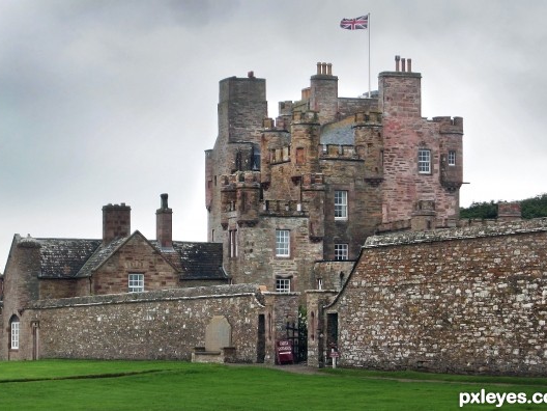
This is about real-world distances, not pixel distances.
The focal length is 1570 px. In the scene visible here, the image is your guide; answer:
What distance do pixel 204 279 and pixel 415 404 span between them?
1565 inches

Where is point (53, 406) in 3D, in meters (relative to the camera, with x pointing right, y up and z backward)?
(-5.53, -5.04, -39.50)

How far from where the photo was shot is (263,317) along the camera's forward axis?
5650 cm

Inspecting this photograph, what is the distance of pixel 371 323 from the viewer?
5108 centimetres

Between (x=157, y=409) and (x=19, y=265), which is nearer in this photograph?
(x=157, y=409)

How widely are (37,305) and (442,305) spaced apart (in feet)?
99.2

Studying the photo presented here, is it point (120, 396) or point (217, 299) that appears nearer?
point (120, 396)

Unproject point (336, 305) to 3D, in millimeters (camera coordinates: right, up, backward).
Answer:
(2112, -3370, -53013)

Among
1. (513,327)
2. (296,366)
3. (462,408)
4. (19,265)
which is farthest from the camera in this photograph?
(19,265)

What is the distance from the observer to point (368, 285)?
5105cm

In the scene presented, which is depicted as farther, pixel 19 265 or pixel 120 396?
pixel 19 265

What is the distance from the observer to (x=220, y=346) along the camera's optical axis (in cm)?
5805

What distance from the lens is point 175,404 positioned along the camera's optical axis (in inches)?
1561

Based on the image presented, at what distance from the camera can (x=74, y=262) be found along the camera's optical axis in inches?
3029

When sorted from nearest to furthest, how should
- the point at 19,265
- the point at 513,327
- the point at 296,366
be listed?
the point at 513,327 < the point at 296,366 < the point at 19,265

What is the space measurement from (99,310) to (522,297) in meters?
26.2

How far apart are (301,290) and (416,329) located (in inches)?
1107

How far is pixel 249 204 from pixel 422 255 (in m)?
28.5

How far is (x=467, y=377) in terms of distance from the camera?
45.4 metres

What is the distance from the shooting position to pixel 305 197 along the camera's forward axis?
79.2 meters

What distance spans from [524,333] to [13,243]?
37986 millimetres

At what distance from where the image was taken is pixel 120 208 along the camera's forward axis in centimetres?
7746

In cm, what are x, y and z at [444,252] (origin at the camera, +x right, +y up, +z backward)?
(517, -142, -4741)
